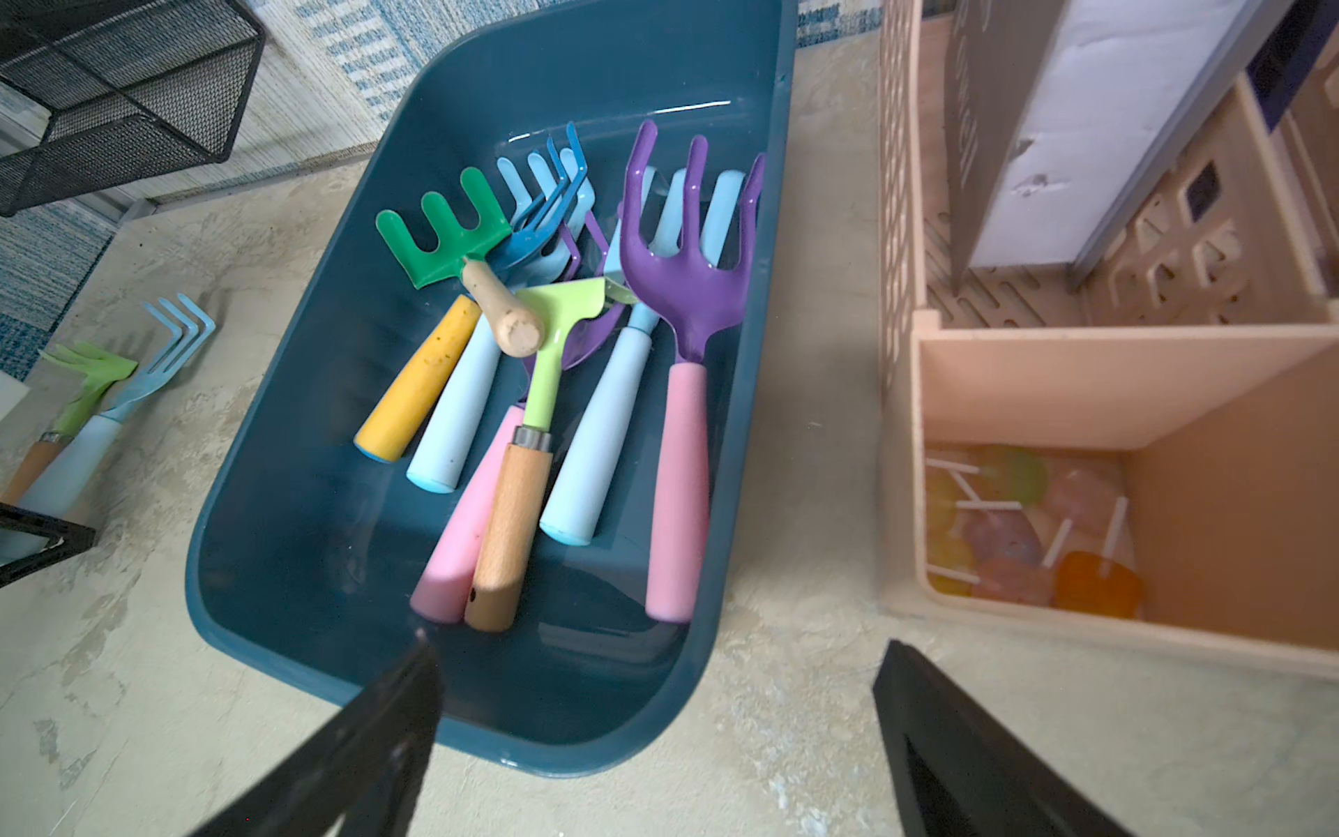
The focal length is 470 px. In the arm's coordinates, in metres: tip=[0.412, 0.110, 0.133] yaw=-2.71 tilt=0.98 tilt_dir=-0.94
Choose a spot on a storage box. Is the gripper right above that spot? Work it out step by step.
Storage box: pixel (1211, 405)
Spot straight below the gripper: (708, 684)
Offset right in the picture: about 0.145 m
Offset up in the picture: about 0.066 m
Picture right, in the arm's axes = (cos(yaw), sin(yaw)) = (cos(-2.71), sin(-2.71)) = (-0.908, -0.418)
Picture up, in the arm's axes = (-sin(yaw), cos(yaw)) = (0.418, -0.908)
Move = offset right * picture right + offset up * picture up = 0.145 * (-0.908, -0.418) + 0.066 * (0.418, -0.908) = (-0.104, -0.121) m
Target = tip + move = (0.412, 0.110) + (-0.104, -0.121) = (0.308, -0.011) m
Distance to move = sqrt((-0.104)^2 + (-0.121)^2) = 0.160 m
Lined up (within 0.02 m)? 0.160 >= 0.02, so no
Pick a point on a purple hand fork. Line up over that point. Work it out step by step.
Purple hand fork: pixel (690, 291)
Spot straight below the gripper: (708, 684)
Offset right in the picture: about -0.008 m
Offset up in the picture: about 0.161 m
Picture right, in the arm's axes = (cos(yaw), sin(yaw)) = (cos(-2.71), sin(-2.71)) = (-0.908, -0.418)
Picture up, in the arm's axes = (-sin(yaw), cos(yaw)) = (0.418, -0.908)
Move = offset right * picture right + offset up * picture up = -0.008 * (-0.908, -0.418) + 0.161 * (0.418, -0.908) = (0.075, -0.143) m
Target = tip + move = (0.412, 0.110) + (0.075, -0.143) = (0.487, -0.033) m
Distance to move = sqrt(0.075^2 + (-0.143)^2) = 0.161 m
Lined up before moving (within 0.02 m)? 0.161 >= 0.02, so no
